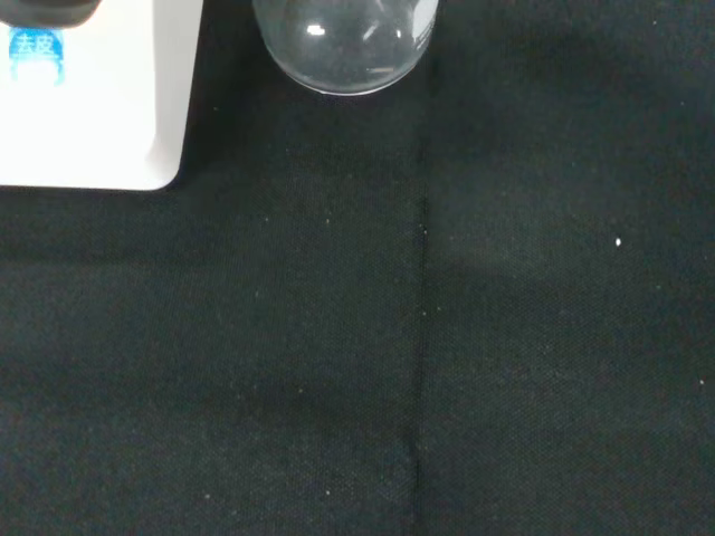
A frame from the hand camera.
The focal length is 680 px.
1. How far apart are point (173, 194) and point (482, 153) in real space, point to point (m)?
0.083 m.
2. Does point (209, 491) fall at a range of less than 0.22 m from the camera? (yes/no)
Yes.
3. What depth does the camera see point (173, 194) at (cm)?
18.0 cm.
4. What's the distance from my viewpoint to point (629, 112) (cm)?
18.9 cm.
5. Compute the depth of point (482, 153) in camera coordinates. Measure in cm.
18.4 cm.
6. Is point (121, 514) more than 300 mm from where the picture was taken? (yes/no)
No.
